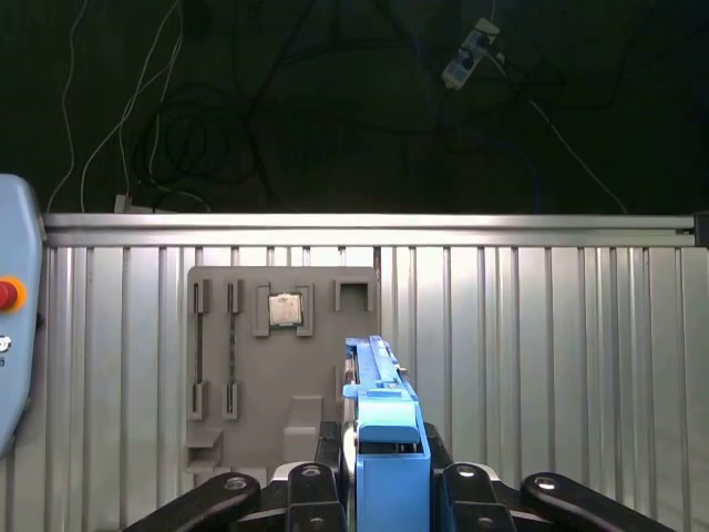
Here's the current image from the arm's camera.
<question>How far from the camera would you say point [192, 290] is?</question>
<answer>That's 0.46 m.</answer>
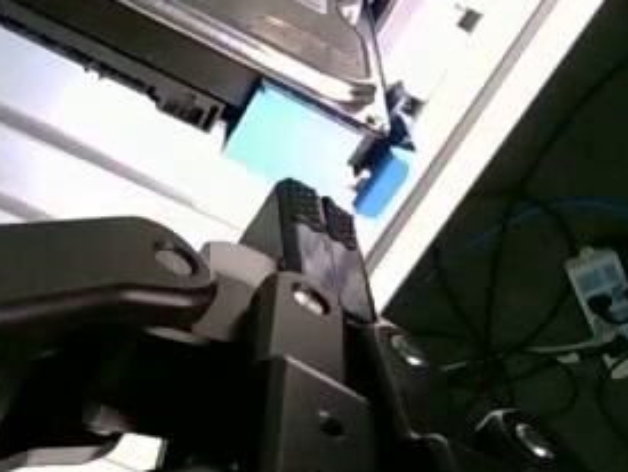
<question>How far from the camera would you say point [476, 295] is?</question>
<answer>That's 1.40 m.</answer>
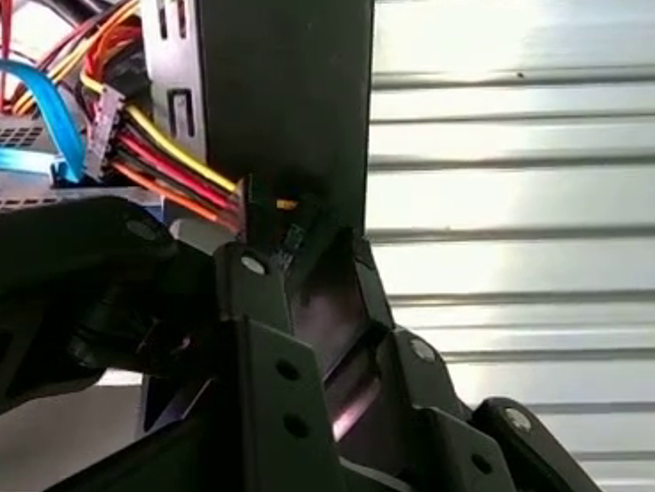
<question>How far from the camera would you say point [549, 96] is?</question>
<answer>That's 0.34 m.</answer>
